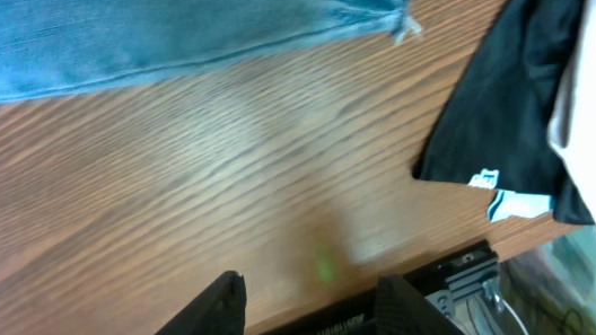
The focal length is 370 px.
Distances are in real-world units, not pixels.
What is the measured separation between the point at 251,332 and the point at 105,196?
0.190 metres

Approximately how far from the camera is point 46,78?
15.5cm

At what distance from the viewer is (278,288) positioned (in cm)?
30.2

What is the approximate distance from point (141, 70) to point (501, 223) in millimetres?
306

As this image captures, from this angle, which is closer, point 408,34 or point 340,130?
point 408,34

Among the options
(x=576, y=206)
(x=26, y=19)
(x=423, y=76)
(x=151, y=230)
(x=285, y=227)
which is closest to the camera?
(x=26, y=19)

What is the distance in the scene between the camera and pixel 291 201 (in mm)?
239

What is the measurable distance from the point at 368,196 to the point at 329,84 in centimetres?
9.7

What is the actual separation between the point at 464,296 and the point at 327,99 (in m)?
0.236

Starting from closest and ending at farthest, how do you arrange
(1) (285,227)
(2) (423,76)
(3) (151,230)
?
(2) (423,76) → (3) (151,230) → (1) (285,227)

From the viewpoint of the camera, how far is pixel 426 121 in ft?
0.720

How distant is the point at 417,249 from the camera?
0.313 m

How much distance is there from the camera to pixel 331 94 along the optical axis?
0.192m

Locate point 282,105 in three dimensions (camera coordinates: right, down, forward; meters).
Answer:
(-0.008, -0.032, 0.190)

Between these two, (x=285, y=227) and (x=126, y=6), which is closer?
(x=126, y=6)

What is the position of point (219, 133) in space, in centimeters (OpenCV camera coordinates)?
(-4.1, -1.8, 19.3)

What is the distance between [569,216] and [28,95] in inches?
14.50

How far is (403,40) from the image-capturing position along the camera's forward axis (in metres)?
0.180

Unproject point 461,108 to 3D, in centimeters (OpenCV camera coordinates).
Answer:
(9.8, -3.5, 21.5)

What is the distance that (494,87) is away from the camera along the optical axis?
0.686ft

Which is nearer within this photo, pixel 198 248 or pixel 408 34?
pixel 408 34

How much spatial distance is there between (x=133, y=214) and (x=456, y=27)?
0.205 metres

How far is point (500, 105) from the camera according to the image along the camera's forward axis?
0.716 ft
